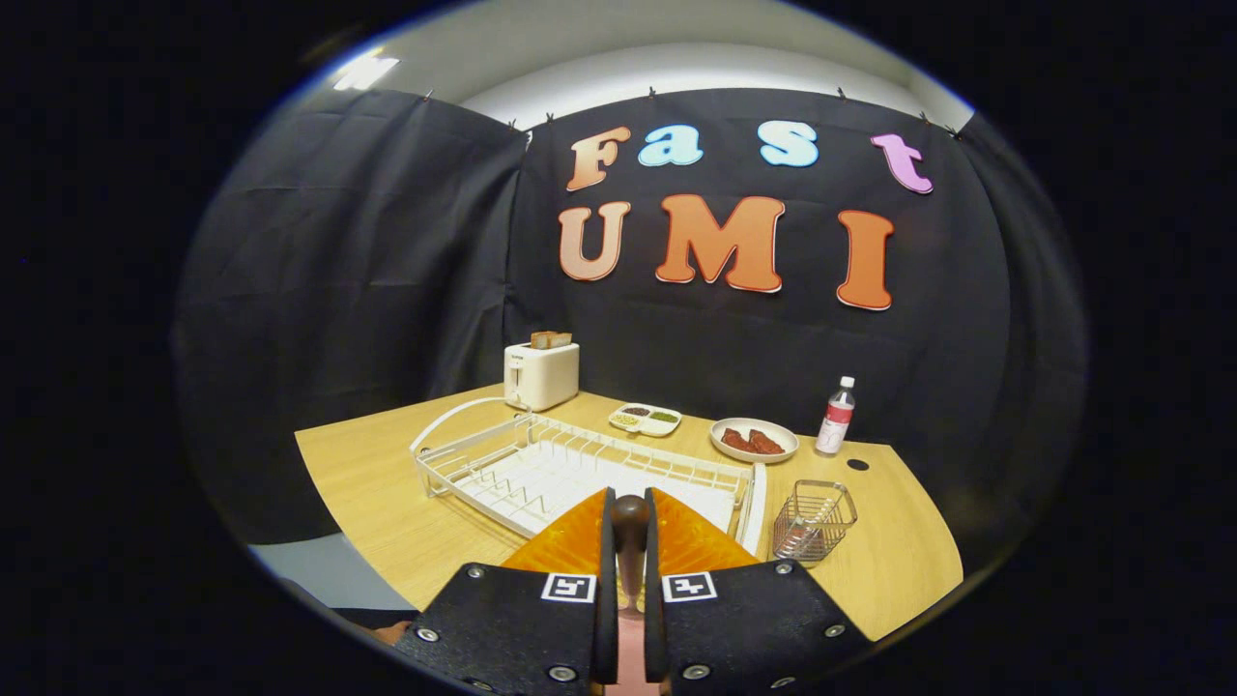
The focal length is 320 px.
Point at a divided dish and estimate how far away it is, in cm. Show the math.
Pixel: (645, 420)
Edge pixels: (612, 413), (677, 426)
Size in pixels = sqrt((677 - 612)**2 + (426 - 413)**2) = 66 px
True size ~ 14.7 cm
Distance from the camera = focal length * true size / size in pixels = 320 * 14.7 / 66 = 71.3 cm
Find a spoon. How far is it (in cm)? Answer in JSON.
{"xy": [630, 530], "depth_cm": 10.6}
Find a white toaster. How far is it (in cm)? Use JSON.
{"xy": [541, 375], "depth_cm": 65.8}
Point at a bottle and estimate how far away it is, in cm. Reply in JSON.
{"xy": [837, 416], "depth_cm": 52.8}
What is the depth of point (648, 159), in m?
0.811
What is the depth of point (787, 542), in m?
0.242
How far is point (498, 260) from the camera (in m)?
1.029
